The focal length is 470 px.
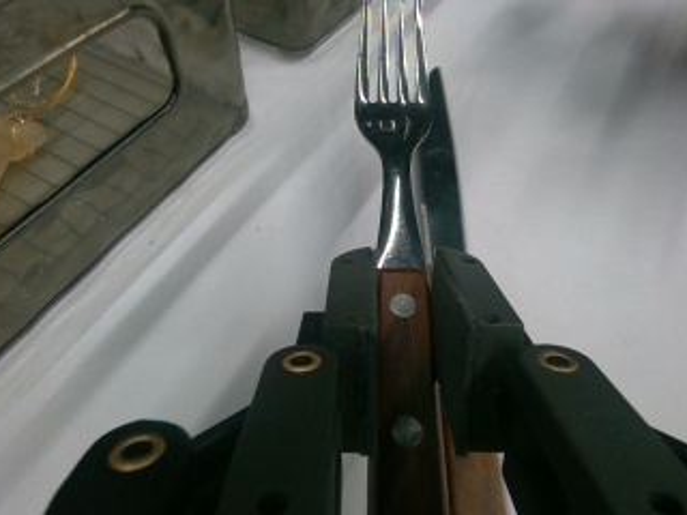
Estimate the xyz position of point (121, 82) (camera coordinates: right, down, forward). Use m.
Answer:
(-0.091, -0.072, 0.193)

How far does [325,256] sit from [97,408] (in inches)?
3.05

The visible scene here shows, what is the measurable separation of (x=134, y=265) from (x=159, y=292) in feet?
0.047

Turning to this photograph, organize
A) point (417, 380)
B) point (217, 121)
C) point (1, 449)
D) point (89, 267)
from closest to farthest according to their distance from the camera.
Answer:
point (417, 380) < point (1, 449) < point (89, 267) < point (217, 121)

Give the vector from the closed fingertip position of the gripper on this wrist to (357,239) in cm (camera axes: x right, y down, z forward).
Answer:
(-1.0, -1.3, 4.6)

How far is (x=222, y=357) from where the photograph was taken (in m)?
0.134

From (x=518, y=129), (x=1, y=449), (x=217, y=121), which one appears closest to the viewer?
(x=1, y=449)

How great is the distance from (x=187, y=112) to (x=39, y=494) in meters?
0.114

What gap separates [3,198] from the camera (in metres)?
0.153

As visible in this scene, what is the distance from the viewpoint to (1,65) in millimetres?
98

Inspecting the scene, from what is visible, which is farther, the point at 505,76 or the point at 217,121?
the point at 505,76

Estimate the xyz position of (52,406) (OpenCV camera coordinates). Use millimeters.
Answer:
(-77, 40, 125)

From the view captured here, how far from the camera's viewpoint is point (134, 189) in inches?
5.79

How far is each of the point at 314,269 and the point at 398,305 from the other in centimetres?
6.2

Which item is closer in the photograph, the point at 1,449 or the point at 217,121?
the point at 1,449

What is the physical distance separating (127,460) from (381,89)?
0.119m

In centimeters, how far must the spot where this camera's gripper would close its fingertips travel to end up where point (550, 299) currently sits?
6.3

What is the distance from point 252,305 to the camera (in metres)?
0.143

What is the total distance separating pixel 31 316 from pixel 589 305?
6.61 inches

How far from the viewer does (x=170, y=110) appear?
14.6 centimetres

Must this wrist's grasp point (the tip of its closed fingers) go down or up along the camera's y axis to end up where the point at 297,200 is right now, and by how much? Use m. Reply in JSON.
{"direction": "up", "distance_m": 0.027}

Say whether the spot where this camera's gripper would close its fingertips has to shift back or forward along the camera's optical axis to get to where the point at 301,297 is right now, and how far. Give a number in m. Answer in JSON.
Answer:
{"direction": "forward", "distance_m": 0.033}

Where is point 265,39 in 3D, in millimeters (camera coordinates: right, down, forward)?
(-35, -98, 209)

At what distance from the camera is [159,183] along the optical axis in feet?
0.513

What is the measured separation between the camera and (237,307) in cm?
14.2

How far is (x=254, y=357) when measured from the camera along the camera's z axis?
0.134 meters

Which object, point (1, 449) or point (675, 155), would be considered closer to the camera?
point (1, 449)
